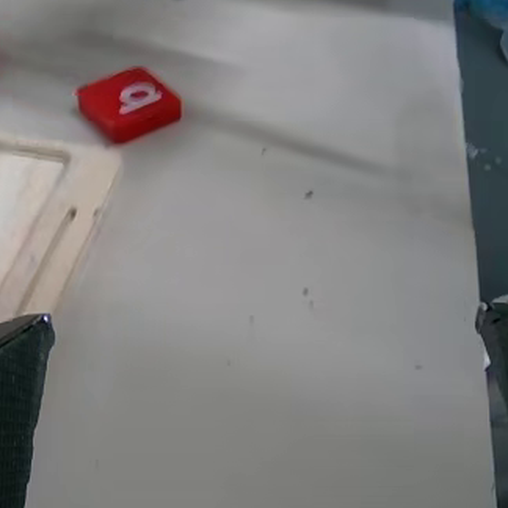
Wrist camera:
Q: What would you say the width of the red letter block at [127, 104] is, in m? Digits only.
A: 0.032
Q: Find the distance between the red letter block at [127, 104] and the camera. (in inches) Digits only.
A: 9.1
